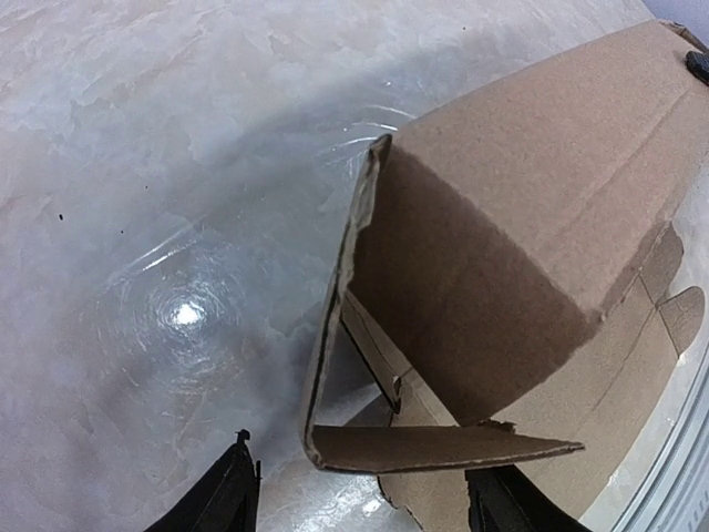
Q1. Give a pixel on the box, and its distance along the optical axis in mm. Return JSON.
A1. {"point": [532, 212], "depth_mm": 59}

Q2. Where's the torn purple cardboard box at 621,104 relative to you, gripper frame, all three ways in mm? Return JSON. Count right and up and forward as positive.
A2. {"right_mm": null, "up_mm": null, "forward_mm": null}

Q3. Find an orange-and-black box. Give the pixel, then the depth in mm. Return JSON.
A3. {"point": null, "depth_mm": null}

